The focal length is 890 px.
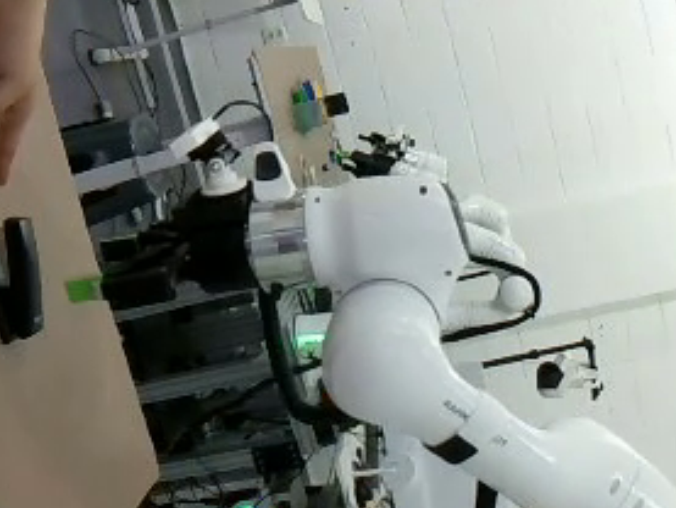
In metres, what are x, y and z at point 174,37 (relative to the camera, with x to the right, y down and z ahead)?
(-0.716, -0.965, 3.818)

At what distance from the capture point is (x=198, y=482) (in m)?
2.878

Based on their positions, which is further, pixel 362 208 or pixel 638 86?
pixel 638 86

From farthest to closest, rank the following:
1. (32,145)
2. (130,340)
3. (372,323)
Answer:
1. (130,340)
2. (32,145)
3. (372,323)

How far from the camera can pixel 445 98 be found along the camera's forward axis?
408.1 cm

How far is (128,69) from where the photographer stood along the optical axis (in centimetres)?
385.1

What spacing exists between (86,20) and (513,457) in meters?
3.264

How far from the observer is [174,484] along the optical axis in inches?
113.31

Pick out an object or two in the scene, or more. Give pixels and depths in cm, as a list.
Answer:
- stapler (3, 282): 79.8 cm

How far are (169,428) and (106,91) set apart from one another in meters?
1.482

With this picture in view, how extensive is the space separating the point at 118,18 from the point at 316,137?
5.183 ft

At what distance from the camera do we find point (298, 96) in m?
2.625

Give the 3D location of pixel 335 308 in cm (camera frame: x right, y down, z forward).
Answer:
(-0.2, 4.6, 74.7)

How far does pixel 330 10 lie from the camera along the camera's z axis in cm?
405.1

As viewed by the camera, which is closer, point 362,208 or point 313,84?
point 362,208

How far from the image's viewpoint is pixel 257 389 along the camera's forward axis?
9.032 ft

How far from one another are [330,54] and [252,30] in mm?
382

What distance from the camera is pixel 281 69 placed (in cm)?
252.3
